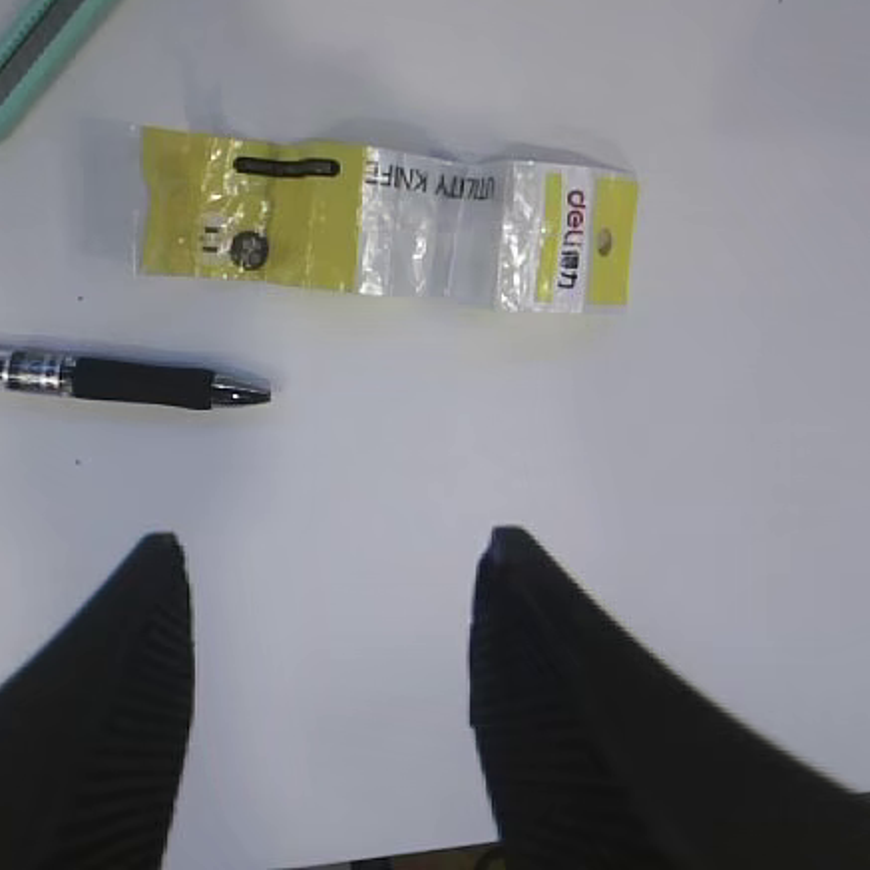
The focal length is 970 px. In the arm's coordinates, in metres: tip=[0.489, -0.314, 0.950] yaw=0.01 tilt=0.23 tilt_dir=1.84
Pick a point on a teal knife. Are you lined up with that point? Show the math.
Teal knife: pixel (58, 22)
Where the gripper would land: (347, 332)
Error right in the image ≈ -0.077 m
Error up in the image ≈ 0.083 m
Image right, in the arm's axes = (cos(yaw), sin(yaw)) = (cos(0.01), sin(0.01)) = (1.000, 0.010)
Image up, in the arm's axes = (-sin(yaw), cos(yaw)) = (-0.010, 1.000)
Move = error right * image right + error up * image up = -0.077 * (1.000, 0.010) + 0.083 * (-0.010, 1.000) = (-0.078, 0.082) m
New position = tip + move = (0.489, -0.314) + (-0.078, 0.082) = (0.411, -0.232) m
Distance to move = sqrt((-0.078)^2 + 0.082^2) = 0.113 m
Lined up (within 0.02 m)? 0.113 >= 0.02, so no
